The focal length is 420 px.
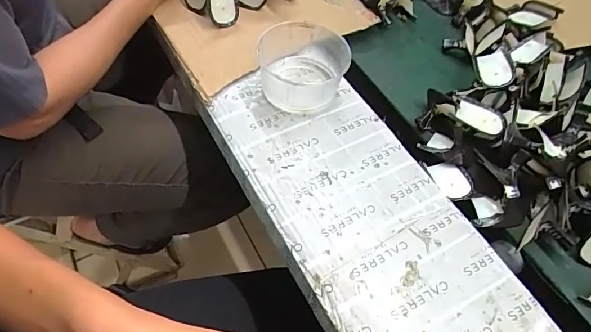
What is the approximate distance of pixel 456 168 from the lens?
545mm

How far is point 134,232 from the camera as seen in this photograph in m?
0.792

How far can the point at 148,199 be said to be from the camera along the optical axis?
2.134 ft

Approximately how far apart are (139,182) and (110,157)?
54mm

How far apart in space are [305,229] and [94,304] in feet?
0.793

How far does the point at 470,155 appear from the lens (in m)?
0.552

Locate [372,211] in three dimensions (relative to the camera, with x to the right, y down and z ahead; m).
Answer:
(0.089, 0.052, 0.484)

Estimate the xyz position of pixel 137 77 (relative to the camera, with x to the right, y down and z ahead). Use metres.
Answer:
(-0.276, -0.154, 0.736)

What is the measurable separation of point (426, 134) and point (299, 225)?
23.5 centimetres

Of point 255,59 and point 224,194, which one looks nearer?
point 255,59

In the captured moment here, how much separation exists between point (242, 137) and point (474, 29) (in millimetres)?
440

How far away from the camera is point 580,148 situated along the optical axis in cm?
47.3

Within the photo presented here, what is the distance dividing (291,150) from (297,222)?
97mm

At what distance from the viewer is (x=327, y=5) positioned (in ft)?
2.331

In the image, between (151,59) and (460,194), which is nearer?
(460,194)

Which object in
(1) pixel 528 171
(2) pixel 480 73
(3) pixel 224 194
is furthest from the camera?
(3) pixel 224 194

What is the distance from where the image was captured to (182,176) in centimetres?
63.5

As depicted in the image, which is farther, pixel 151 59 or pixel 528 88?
pixel 151 59

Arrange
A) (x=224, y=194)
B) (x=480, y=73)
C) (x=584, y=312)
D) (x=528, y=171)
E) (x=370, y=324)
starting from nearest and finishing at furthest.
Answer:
(x=370, y=324) < (x=584, y=312) < (x=528, y=171) < (x=480, y=73) < (x=224, y=194)

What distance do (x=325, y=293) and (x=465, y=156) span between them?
0.883ft

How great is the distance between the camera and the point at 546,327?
425 mm

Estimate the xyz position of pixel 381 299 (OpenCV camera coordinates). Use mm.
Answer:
(87, 135, 427)

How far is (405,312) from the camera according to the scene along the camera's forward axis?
419 millimetres
